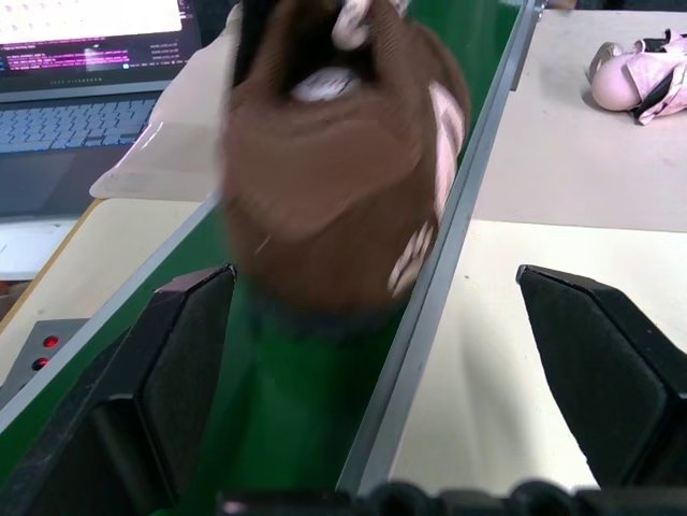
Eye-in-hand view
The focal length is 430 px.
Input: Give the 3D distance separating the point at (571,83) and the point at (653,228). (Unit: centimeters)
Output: 18.9
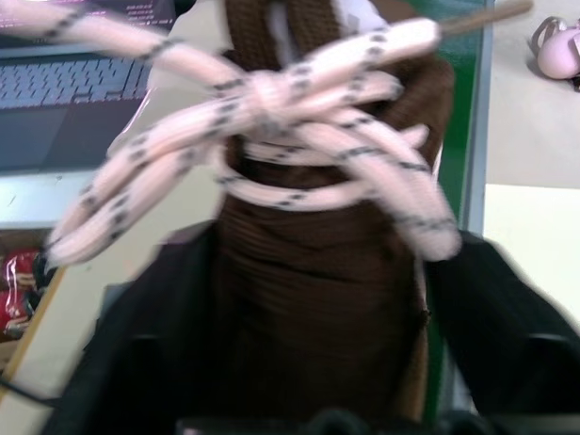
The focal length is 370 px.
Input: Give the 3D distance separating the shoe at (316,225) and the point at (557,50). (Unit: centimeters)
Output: 35.5
